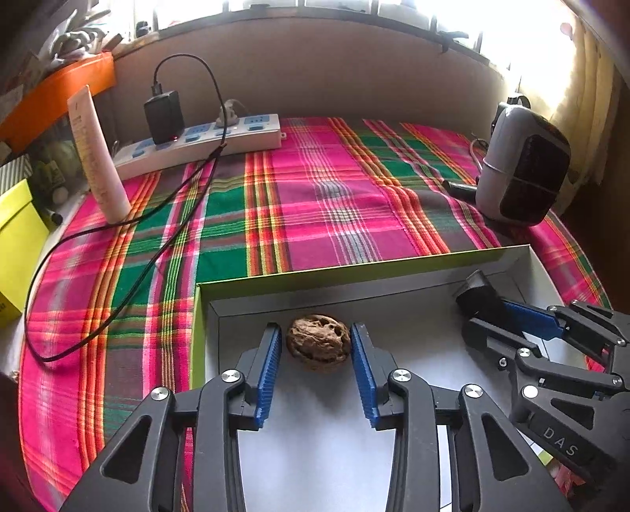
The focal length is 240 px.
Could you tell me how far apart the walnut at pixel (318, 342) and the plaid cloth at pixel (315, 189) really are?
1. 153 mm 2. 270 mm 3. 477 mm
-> 1. 153 mm
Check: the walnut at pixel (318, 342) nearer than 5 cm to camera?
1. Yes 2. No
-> 2. No
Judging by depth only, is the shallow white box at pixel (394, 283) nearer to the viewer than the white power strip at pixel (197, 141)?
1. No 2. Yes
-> 2. Yes
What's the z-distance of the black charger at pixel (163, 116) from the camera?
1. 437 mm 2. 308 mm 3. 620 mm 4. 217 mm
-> 4. 217 mm
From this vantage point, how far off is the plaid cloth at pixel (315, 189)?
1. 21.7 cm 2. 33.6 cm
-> 1. 21.7 cm
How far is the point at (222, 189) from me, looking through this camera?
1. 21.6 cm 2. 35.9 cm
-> 1. 21.6 cm
